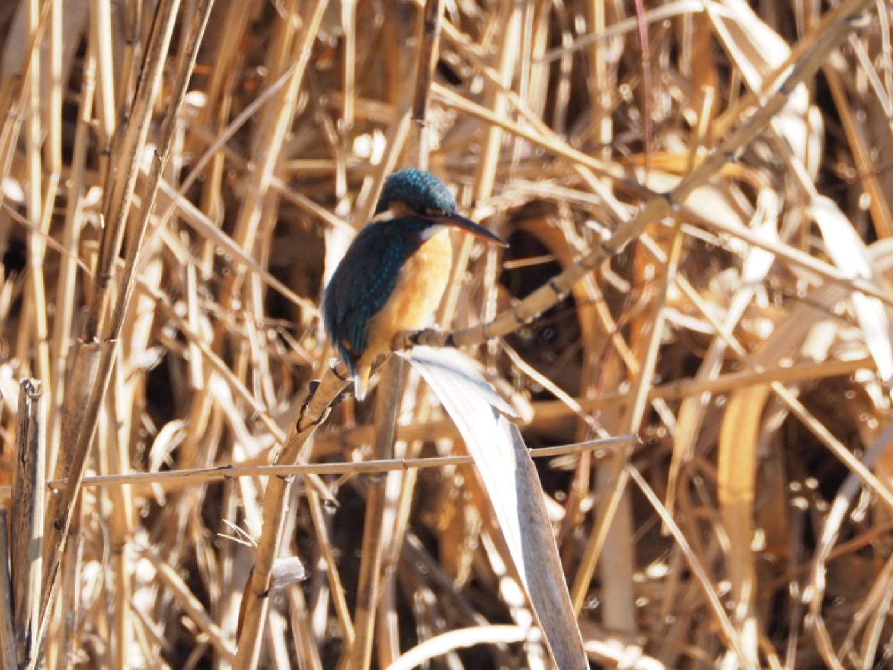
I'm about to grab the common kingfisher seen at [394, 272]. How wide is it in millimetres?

61

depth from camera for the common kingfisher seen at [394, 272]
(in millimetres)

1122

